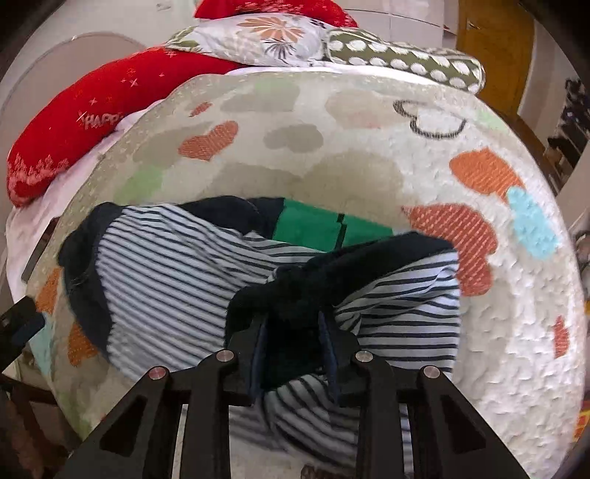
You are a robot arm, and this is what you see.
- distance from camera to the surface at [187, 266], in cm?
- ~13.9 cm.
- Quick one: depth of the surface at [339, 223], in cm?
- ~14.6 cm.
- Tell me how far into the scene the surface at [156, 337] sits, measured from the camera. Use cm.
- ~12.2 cm.
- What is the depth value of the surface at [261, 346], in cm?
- ~8.4 cm.
